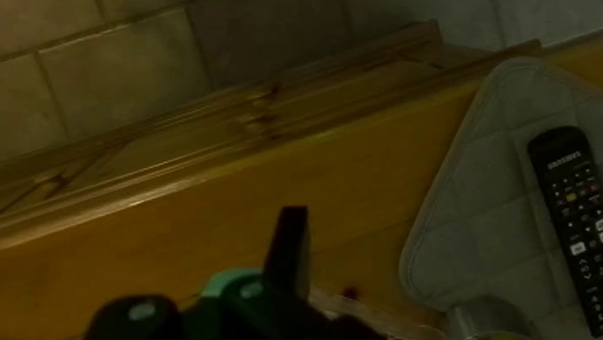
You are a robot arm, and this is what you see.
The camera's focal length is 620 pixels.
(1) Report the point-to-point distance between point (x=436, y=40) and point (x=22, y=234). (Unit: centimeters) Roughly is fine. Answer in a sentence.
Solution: From point (x=436, y=40) to point (x=22, y=234) it is 91 centimeters.
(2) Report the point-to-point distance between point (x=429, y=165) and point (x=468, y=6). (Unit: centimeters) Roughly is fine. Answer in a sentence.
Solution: From point (x=429, y=165) to point (x=468, y=6) it is 94 centimeters.
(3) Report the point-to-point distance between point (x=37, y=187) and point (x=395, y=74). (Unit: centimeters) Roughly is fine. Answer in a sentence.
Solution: From point (x=37, y=187) to point (x=395, y=74) it is 56 centimeters.
